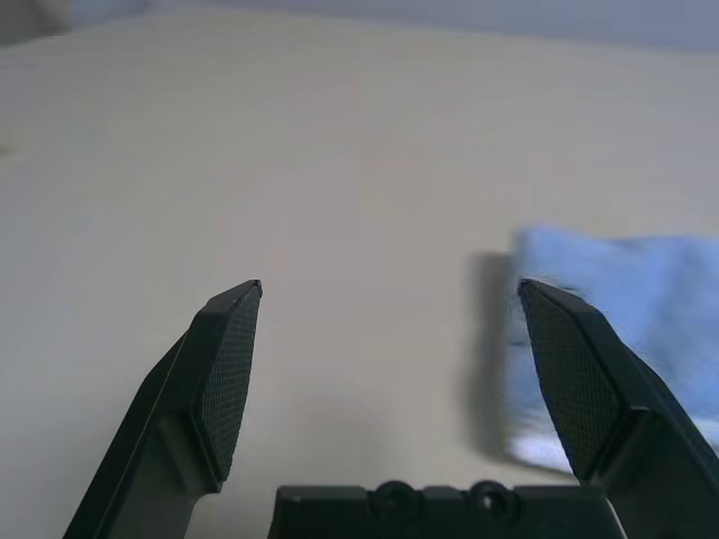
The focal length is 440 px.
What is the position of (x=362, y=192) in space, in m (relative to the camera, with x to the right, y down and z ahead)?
(0.008, -0.062, 0.357)

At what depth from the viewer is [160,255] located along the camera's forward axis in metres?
0.307

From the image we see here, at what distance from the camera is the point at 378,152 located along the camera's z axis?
405 mm

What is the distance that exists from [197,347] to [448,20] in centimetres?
74.0

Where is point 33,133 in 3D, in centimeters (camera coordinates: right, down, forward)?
(-32.0, -13.6, 43.5)

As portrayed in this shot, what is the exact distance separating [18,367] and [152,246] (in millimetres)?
111

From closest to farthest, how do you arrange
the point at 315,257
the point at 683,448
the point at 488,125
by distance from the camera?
the point at 683,448, the point at 315,257, the point at 488,125

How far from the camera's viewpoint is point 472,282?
11.15 inches

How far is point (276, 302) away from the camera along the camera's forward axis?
0.272 meters

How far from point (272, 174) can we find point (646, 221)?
296mm

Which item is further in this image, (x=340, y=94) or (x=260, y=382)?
(x=340, y=94)

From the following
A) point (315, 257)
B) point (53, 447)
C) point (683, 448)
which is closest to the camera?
point (683, 448)

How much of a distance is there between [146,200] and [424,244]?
0.226 metres

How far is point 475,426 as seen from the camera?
219mm

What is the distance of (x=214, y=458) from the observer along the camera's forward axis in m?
0.085

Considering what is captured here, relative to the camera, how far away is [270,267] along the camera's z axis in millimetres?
294

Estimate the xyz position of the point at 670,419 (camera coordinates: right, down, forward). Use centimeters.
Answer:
(5.3, 2.5, 7.2)

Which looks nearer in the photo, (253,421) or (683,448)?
(683,448)

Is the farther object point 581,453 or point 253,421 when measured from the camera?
point 253,421

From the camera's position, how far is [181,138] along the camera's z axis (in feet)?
1.410

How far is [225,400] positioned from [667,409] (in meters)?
0.084

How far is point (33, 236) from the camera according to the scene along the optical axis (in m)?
0.323
